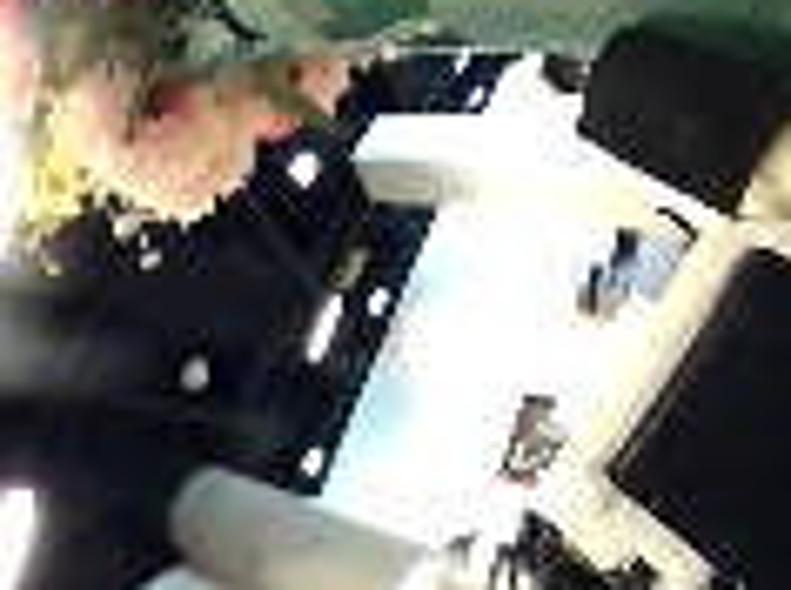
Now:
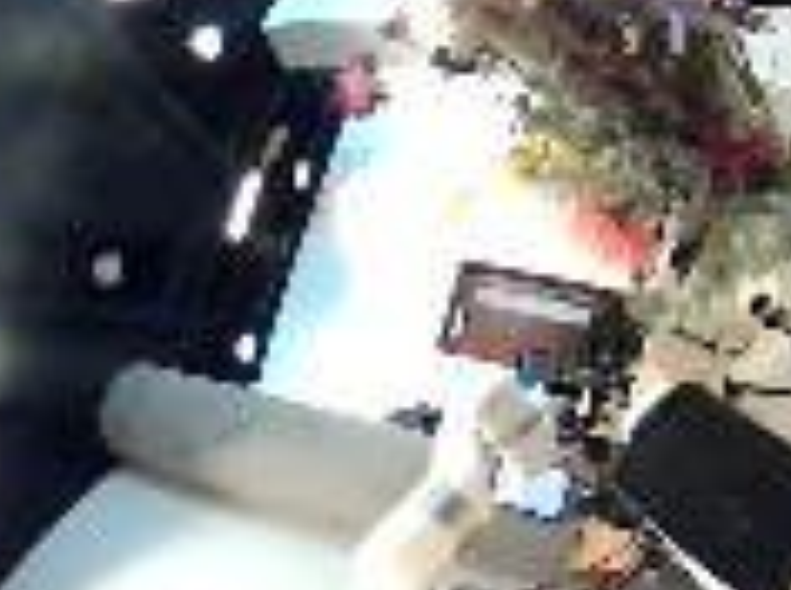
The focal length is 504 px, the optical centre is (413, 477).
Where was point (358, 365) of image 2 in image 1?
[420, 487]
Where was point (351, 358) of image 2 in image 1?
[413, 479]
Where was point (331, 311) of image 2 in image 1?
[396, 434]
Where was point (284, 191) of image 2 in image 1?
[361, 315]
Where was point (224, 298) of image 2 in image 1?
[297, 413]
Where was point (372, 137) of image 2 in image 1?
[441, 273]
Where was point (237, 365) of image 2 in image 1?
[304, 478]
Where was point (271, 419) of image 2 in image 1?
[333, 532]
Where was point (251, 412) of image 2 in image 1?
[313, 523]
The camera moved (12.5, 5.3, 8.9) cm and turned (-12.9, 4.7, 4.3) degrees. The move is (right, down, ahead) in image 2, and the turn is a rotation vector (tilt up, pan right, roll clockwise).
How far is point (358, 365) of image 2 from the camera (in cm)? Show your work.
In image 1: (420, 487)
Lens distortion: small
Without the rotation = (420, 487) rotated by (12.9, -4.7, -4.3) degrees = (375, 373)
Parallax in x = 375 - 358 = 17 px
Pixels from centre = 375 - 413 = -38 px
Depth = (focal length * move right - pixels from centre * move ahead) / parallax = (504 * 12.5 - (-38) * 8.9) / 17 = (6300 - (-338.2)) / 17 = 6638.2 / 17 = 390.5 cm
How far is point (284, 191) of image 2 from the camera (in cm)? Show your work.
In image 1: (361, 315)
Lens distortion: too large to triangulate
Depth by eye: about 406.5 cm
